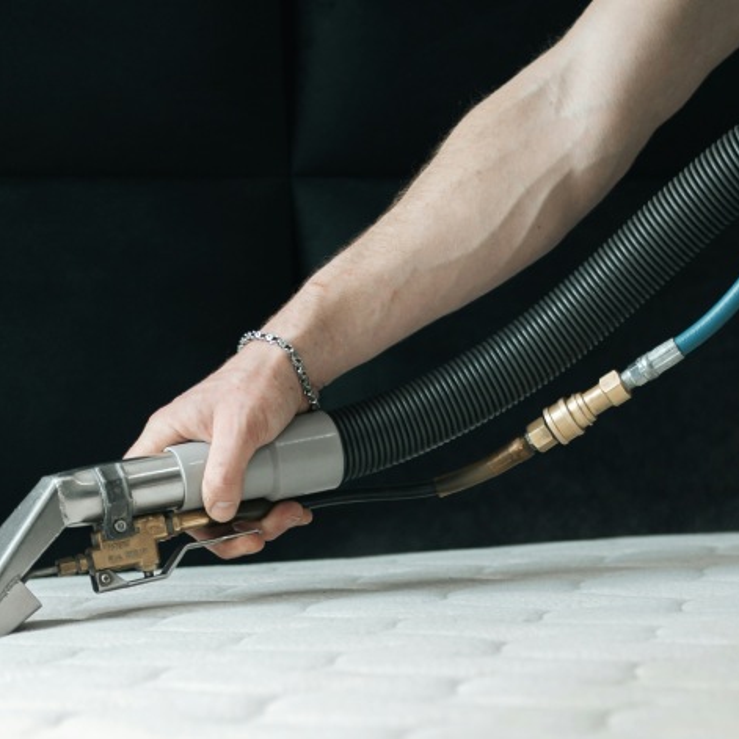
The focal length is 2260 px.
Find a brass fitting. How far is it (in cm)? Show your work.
Location: (134, 545)
Edges: (58, 573), (209, 516)
Size in pixels = √((209 - 58)² + (573 - 516)²) = 161 px
Real size ≈ 9.8 cm
Depth = focal length × real size / size in pixels = 2260 × 9.8 / 161 = 137.6 cm
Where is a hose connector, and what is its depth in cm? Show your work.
Location: (576, 413)
Edges: (529, 443), (625, 383)
Size in pixels = √((625 - 529)² + (443 - 383)²) = 113 px
Real size ≈ 7.3 cm
Depth = focal length × real size / size in pixels = 2260 × 7.3 / 113 = 146.0 cm
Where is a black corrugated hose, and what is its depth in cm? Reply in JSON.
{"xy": [637, 258], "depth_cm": 146.4}
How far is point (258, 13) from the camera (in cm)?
164.7
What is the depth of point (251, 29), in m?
1.647
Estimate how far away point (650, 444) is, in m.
1.753
